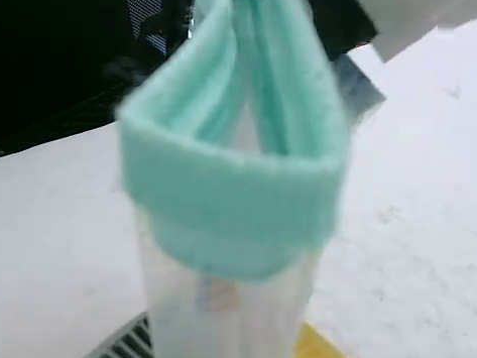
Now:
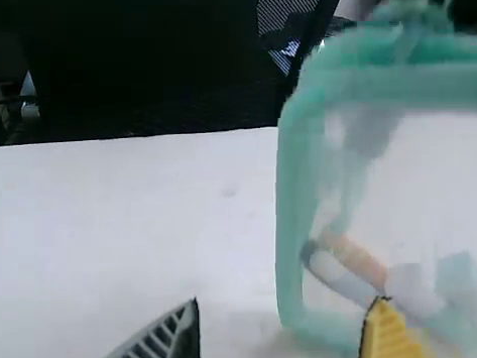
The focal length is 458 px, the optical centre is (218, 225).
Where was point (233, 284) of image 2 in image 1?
[136, 274]
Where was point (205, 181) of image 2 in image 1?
[88, 177]
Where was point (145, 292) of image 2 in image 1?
[44, 310]
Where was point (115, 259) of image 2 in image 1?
[5, 286]
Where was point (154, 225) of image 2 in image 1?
[42, 238]
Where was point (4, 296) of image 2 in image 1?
out of view
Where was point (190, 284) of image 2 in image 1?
[91, 288]
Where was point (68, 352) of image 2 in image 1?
out of view
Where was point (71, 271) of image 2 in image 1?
out of view
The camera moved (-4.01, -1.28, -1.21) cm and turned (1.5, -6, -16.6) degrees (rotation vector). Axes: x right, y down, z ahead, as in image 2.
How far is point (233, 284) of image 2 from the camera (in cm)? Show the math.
Match in image 1: (136, 274)
Lens distortion: small
Without the rotation = (136, 274) rotated by (-1.5, 6, 16.6) degrees = (172, 267)
Parallax in x = 172 - 233 = -61 px
Pixels from centre = 172 - 218 = -46 px
Depth = (focal length × move right - pixels from centre × move ahead) / parallax = (458 × (-4.01) - (-46) × (-1.21)) / (-61) = (-1836.58 - 55.66) / (-61) = -1892.24 / (-61) = 31.0 cm
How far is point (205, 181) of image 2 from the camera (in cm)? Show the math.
Match in image 1: (88, 177)
Lens distortion: small
Without the rotation = (88, 177) rotated by (-1.5, 6, 16.6) degrees = (155, 162)
Parallax in x = 155 - 205 = -50 px
Pixels from centre = 155 - 218 = -63 px
Depth = (focal length × move right - pixels from centre × move ahead) / parallax = (458 × (-4.01) - (-63) × (-1.21)) / (-50) = (-1836.58 - 76.23) / (-50) = -1912.81 / (-50) = 38.3 cm
